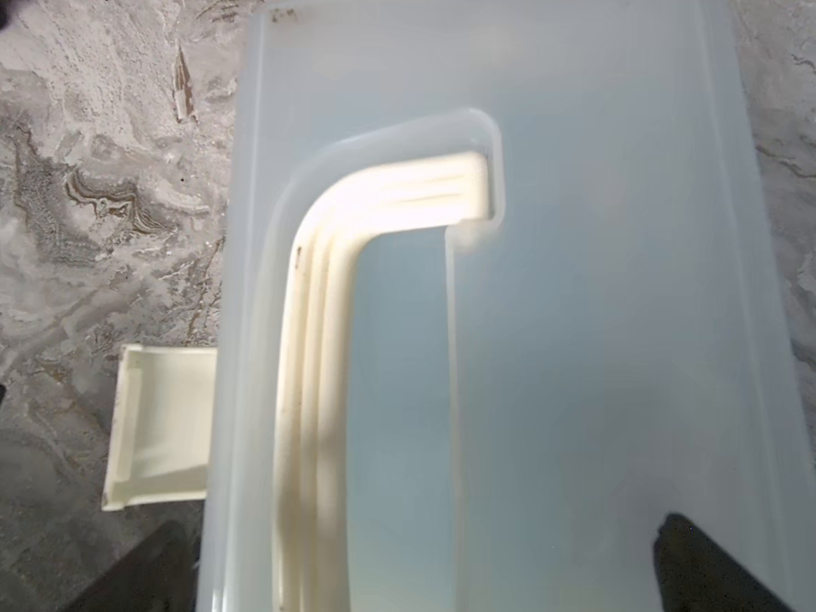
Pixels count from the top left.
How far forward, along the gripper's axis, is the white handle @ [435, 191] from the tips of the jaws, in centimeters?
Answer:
4.7 centimeters
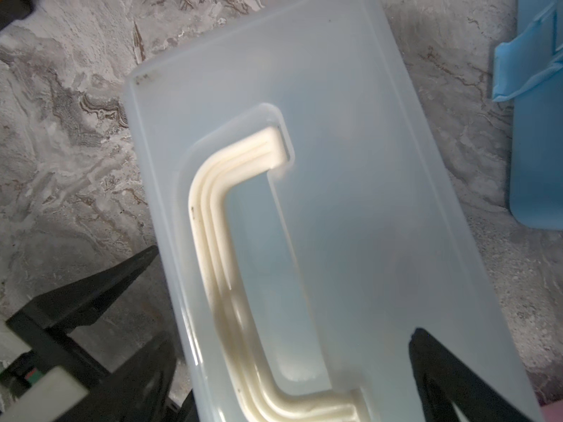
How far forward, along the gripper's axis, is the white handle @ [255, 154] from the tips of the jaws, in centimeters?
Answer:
5.3 centimeters
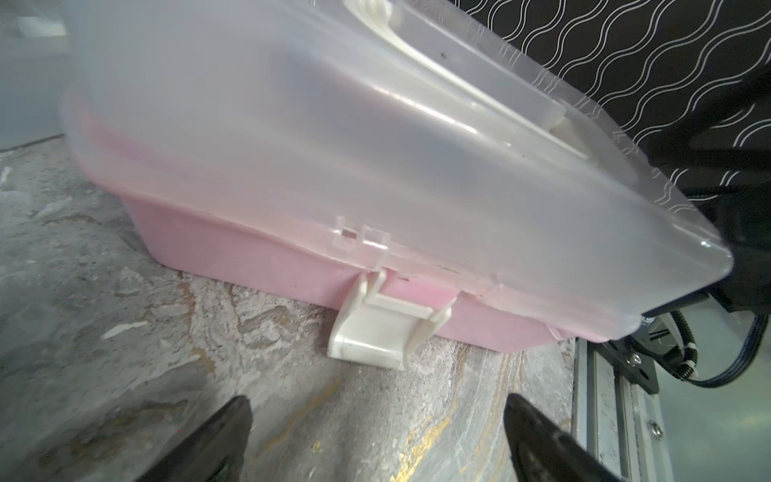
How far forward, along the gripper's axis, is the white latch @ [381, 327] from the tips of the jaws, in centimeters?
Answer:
3.9 centimeters
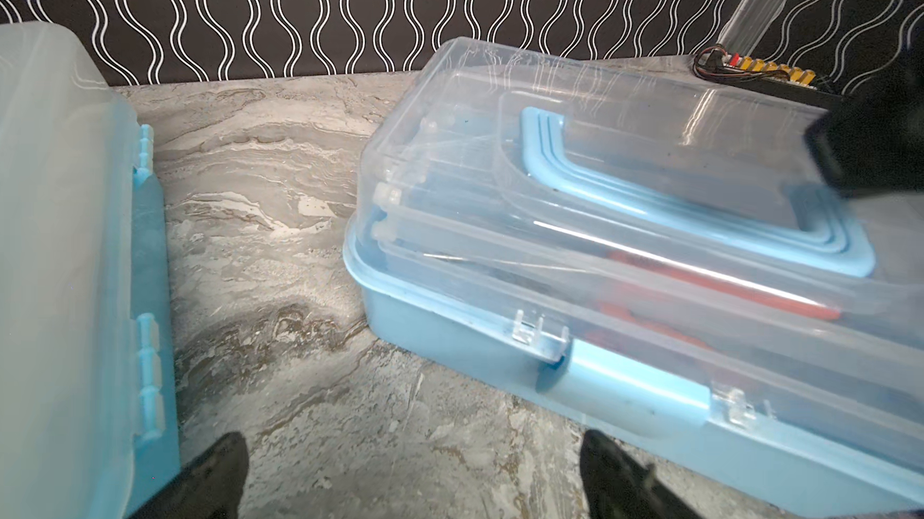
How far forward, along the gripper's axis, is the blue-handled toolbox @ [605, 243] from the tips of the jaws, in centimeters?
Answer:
6.2 centimeters
